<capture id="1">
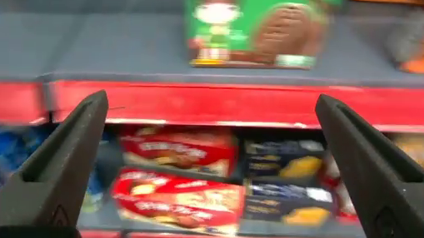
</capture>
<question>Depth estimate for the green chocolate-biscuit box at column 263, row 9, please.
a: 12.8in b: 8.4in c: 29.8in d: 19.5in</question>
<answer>b: 8.4in</answer>
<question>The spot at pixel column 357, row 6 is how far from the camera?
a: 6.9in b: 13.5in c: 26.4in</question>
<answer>b: 13.5in</answer>
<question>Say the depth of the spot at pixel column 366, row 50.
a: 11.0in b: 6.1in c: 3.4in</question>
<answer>a: 11.0in</answer>
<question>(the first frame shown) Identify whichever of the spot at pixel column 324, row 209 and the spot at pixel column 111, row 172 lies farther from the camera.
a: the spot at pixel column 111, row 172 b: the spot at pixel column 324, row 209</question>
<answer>a: the spot at pixel column 111, row 172</answer>
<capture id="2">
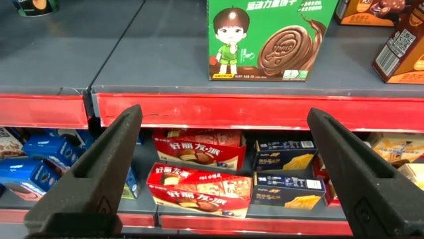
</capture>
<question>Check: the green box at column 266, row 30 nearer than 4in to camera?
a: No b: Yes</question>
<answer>a: No</answer>
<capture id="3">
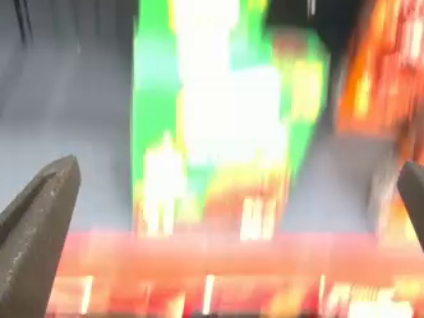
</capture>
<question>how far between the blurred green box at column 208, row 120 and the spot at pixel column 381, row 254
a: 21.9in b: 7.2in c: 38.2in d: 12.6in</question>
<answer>b: 7.2in</answer>
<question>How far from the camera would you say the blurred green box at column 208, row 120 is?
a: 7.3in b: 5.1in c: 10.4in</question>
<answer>c: 10.4in</answer>
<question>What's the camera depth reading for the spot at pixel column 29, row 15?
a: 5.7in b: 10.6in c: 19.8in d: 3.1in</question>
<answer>c: 19.8in</answer>
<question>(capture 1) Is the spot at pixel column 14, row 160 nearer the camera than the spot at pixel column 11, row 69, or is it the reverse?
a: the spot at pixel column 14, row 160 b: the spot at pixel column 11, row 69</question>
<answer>b: the spot at pixel column 11, row 69</answer>
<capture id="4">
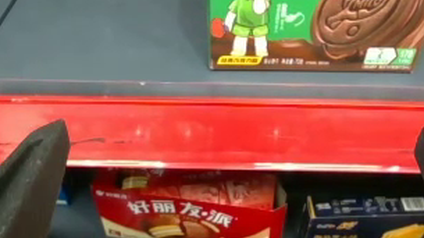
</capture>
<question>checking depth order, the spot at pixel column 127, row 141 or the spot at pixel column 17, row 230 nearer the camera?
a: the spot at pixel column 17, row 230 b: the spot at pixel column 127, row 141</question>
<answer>a: the spot at pixel column 17, row 230</answer>
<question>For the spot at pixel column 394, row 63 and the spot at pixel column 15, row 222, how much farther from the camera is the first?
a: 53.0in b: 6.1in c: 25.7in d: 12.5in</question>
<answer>b: 6.1in</answer>
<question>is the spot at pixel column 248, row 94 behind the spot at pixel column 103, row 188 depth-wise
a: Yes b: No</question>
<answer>b: No</answer>
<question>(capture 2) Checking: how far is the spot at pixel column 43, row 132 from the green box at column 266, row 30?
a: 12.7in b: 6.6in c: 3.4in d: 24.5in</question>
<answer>d: 24.5in</answer>
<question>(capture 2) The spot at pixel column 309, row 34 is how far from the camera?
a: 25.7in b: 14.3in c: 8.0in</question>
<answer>c: 8.0in</answer>
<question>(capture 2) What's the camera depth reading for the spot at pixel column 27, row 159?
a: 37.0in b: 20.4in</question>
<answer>b: 20.4in</answer>
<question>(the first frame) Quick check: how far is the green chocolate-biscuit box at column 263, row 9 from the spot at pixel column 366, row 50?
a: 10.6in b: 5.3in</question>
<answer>b: 5.3in</answer>
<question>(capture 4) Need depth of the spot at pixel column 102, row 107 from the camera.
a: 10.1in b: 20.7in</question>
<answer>a: 10.1in</answer>
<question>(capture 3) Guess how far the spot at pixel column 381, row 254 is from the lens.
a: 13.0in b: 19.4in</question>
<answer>a: 13.0in</answer>
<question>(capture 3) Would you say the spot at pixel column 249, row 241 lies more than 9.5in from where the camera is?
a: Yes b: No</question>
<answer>a: Yes</answer>
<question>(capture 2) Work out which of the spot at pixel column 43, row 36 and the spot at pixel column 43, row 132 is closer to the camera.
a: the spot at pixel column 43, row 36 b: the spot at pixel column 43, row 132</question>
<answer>a: the spot at pixel column 43, row 36</answer>
